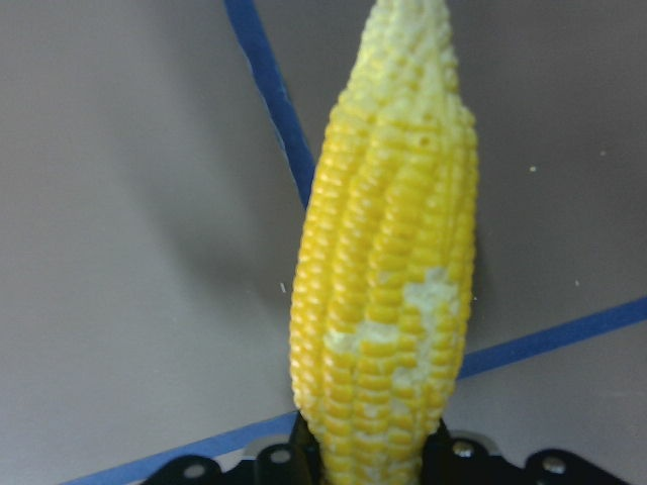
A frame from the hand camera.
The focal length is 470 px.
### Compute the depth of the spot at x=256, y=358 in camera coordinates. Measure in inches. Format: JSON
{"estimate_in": 7.9}

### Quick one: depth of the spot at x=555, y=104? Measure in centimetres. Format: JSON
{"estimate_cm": 17.4}

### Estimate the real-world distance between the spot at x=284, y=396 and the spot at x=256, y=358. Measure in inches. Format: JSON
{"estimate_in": 0.8}

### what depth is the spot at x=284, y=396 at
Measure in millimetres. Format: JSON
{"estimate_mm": 204}

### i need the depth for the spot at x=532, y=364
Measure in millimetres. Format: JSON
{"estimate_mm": 198}

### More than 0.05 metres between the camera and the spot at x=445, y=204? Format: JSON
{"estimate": true}

